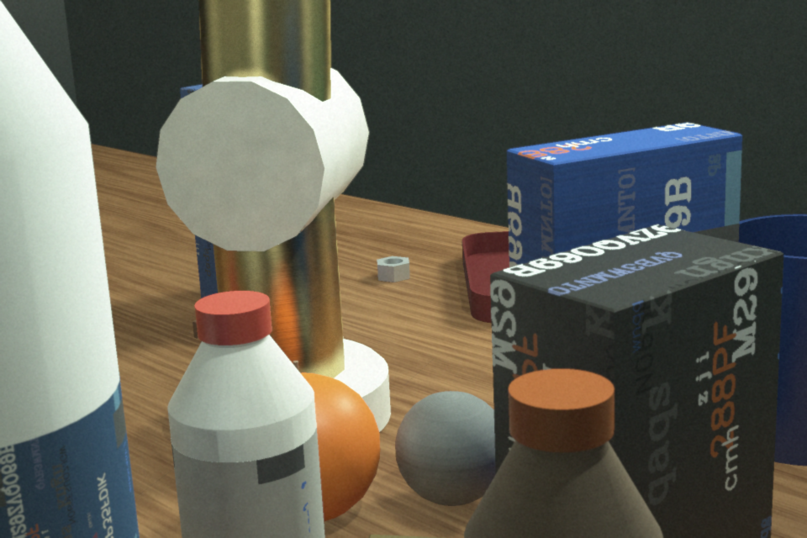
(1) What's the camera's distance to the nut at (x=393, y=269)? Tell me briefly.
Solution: Close to 96.3 centimetres.
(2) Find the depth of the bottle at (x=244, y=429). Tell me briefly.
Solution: Roughly 47.0 centimetres from the viewpoint.
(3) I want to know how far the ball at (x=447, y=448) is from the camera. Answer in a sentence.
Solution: It's 57.5 centimetres away.
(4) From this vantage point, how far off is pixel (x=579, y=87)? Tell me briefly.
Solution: 320.0 centimetres from the camera.
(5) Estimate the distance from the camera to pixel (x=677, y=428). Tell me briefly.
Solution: Estimated at 43.1 centimetres.
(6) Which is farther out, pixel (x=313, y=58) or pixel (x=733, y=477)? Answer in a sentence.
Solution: My answer is pixel (x=313, y=58).
